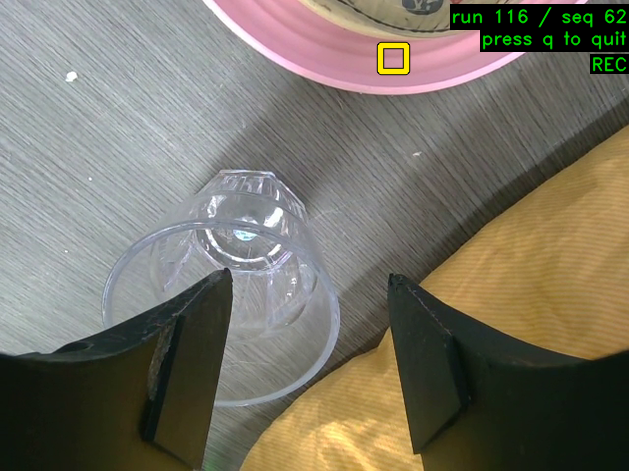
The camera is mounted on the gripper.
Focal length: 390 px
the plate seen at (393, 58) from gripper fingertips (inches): 4.0
